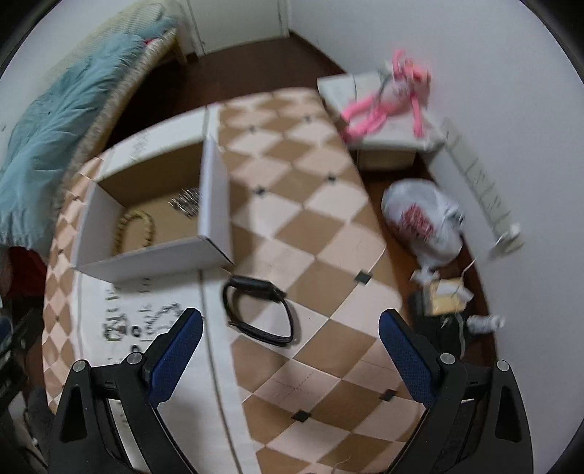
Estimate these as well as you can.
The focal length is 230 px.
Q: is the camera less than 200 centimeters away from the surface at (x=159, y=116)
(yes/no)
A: Yes
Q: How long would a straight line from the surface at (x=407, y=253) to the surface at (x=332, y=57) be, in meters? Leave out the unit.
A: 1.306
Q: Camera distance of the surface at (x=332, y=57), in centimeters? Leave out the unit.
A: 104.1
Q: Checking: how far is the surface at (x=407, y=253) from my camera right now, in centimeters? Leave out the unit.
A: 65.5
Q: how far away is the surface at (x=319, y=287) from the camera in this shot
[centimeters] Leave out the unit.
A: 20.9
